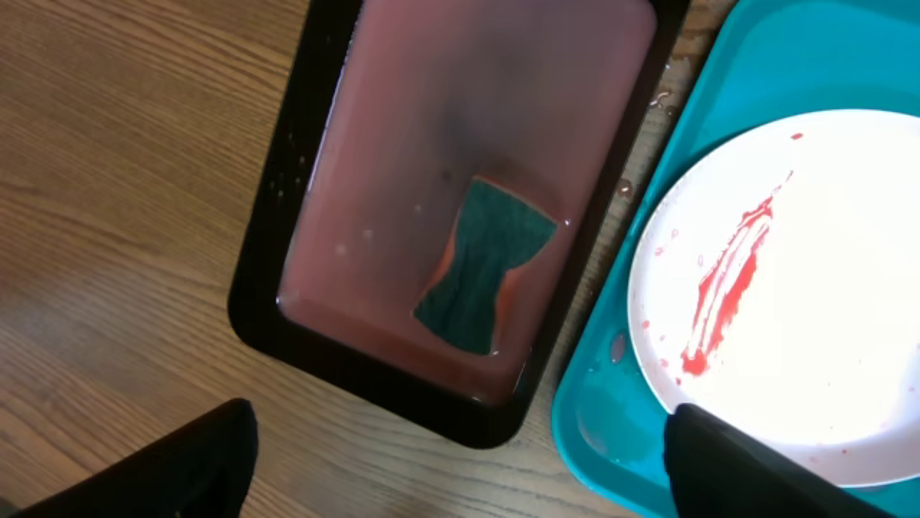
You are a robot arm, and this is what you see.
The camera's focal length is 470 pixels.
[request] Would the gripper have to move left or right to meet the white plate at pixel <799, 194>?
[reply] right
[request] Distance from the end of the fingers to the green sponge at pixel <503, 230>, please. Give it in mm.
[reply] approx. 167 millimetres
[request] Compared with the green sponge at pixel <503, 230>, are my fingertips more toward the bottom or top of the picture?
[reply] bottom
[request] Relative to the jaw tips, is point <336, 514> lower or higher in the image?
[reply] lower
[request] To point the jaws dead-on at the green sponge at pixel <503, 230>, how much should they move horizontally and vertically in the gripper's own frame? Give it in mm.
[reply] 23 millimetres to the right, 25 millimetres down
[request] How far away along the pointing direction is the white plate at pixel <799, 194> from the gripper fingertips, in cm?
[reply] approx. 16.2 centimetres
